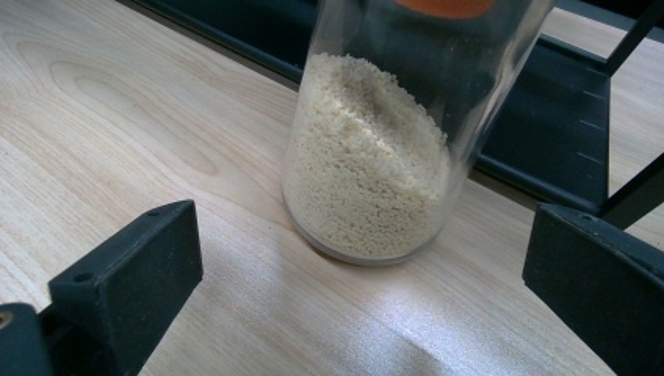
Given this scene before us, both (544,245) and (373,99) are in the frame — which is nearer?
(544,245)

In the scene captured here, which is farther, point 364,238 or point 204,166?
point 204,166

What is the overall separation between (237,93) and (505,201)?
0.208m

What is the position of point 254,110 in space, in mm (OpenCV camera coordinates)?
(-57, -57, 250)

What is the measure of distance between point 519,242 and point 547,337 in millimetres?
57

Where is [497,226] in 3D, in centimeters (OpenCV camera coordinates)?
(10.4, 2.4, 21.2)

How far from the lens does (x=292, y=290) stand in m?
0.163

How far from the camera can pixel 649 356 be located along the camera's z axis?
0.064 m

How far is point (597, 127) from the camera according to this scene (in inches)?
10.88

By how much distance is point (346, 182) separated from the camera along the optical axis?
0.142 metres

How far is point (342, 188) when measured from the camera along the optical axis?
14.5 cm

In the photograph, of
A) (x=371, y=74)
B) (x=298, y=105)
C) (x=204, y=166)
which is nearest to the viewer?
(x=371, y=74)

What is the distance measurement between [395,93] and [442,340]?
0.115 meters

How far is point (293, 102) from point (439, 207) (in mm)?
155

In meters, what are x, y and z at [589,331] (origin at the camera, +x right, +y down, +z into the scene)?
(0.059, 0.033, 0.077)

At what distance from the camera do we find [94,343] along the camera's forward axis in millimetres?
58

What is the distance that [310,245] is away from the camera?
18.2 cm

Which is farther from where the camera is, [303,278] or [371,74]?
[303,278]

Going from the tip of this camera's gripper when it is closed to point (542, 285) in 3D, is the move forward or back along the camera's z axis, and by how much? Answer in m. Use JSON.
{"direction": "back", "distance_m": 0.022}

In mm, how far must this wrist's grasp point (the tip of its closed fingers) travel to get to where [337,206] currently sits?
38

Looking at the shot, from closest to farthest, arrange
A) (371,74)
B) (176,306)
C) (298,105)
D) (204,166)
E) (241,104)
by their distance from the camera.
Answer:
(176,306) < (371,74) < (298,105) < (204,166) < (241,104)

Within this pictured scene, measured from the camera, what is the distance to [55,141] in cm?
20.1

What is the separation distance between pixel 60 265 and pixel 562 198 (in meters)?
0.278

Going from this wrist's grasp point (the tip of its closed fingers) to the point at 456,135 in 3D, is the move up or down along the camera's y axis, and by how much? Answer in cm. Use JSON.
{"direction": "up", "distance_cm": 2.7}

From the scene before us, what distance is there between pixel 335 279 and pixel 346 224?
0.111ft

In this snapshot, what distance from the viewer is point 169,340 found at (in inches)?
5.51

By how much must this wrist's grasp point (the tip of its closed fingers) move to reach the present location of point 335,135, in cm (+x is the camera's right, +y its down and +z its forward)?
(-0.7, -2.7, 2.3)
